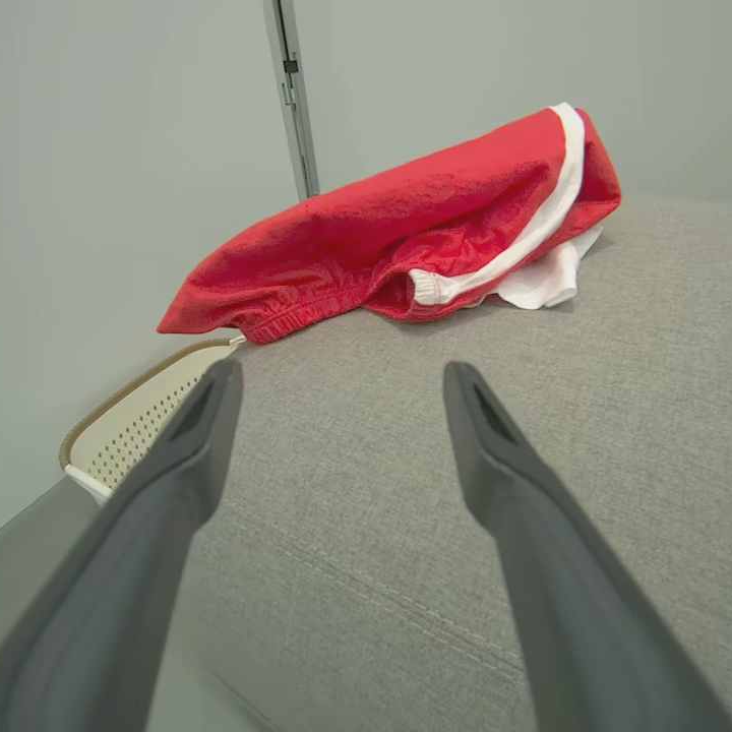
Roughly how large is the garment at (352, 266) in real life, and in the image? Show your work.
Physical size ~ 34.2 cm
Edge pixels: (180, 332), (612, 167)
Size in pixels = sqrt((612 - 180)**2 + (332 - 167)**2) = 462 px
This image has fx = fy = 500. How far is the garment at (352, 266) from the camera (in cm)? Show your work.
Distance = focal length * physical size / size in pixels = 500 * 34.2 / 462 = 37.0 cm
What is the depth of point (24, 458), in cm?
62.0
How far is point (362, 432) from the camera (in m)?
0.280
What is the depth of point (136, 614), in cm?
6.2
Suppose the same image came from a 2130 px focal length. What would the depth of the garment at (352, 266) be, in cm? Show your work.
Distance = focal length * physical size / size in pixels = 2130 * 34.2 / 462 = 157.7 cm
